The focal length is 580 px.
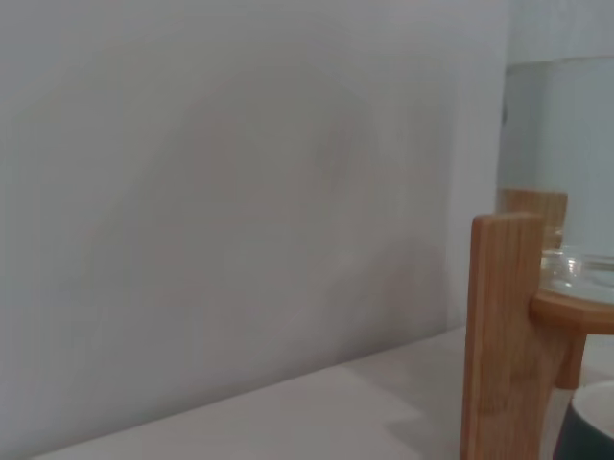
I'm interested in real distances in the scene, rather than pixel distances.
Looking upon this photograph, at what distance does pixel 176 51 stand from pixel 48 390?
211 millimetres

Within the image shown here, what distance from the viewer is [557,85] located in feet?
0.97

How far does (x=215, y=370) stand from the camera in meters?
0.40

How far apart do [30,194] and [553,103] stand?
27.7 cm

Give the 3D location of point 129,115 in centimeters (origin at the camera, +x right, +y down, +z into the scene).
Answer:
(-9.8, -6.7, 33.7)

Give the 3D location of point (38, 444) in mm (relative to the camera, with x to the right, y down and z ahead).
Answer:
(-152, 123, 343)

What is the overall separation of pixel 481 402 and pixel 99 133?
9.80 inches

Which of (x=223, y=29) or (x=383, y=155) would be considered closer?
(x=223, y=29)

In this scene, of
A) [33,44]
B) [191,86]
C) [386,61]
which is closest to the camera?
[33,44]

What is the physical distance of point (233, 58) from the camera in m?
0.36

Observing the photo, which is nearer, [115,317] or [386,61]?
[115,317]

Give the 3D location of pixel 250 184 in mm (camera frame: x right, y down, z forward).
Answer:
(-33, -32, 390)

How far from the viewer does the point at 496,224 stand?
277 mm

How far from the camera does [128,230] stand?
1.145 feet

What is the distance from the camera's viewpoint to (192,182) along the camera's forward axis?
1.201ft

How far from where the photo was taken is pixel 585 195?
0.32 metres

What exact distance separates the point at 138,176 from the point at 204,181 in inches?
1.67

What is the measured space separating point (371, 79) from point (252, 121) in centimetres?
10.4

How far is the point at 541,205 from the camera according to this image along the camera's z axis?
0.33 m

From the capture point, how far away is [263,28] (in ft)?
1.22

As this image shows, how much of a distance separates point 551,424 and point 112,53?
343 millimetres

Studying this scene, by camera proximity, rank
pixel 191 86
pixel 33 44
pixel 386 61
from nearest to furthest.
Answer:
pixel 33 44 → pixel 191 86 → pixel 386 61

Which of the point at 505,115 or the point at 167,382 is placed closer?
the point at 505,115
